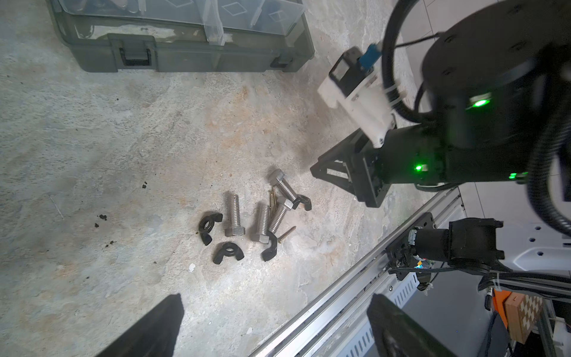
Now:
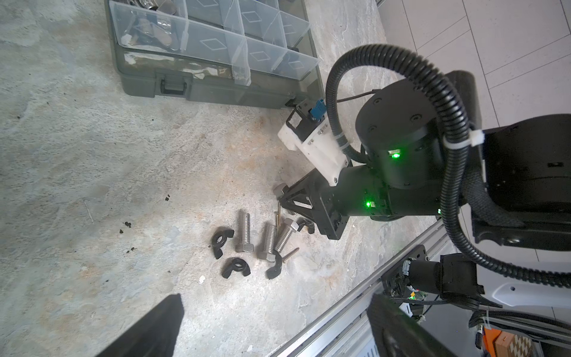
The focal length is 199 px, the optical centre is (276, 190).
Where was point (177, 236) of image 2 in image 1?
[159, 225]
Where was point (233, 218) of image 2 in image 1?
[221, 201]
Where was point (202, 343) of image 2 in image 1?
[198, 330]
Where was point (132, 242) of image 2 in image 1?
[110, 235]
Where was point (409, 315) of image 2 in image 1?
[416, 285]
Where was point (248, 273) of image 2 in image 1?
[241, 257]
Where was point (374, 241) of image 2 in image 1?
[377, 212]
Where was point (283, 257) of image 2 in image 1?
[278, 237]
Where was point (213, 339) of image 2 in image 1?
[210, 325]
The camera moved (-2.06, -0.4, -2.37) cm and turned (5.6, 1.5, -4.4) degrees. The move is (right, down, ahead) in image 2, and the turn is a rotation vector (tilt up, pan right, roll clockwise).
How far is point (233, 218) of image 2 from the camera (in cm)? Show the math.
Match in image 1: (221, 201)
Lens distortion: small
Corrected for the turn = (221, 201) rotated by (-5.6, -1.5, 4.4) degrees = (213, 216)
Parallax in x = 213 - 233 = -20 px
Pixels from centre = 213 - 276 = -63 px
Depth = (focal length × move right - pixels from centre × move ahead) / parallax = (199 × (-2.06) - (-63) × (-2.37)) / (-20) = (-409.94 - 149.31) / (-20) = -559.25 / (-20) = 28.0 cm
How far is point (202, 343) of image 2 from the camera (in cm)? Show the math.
Match in image 1: (198, 330)
Lens distortion: small, but non-square pixels can throw off triangulation
Estimated depth ≈ 23.8 cm
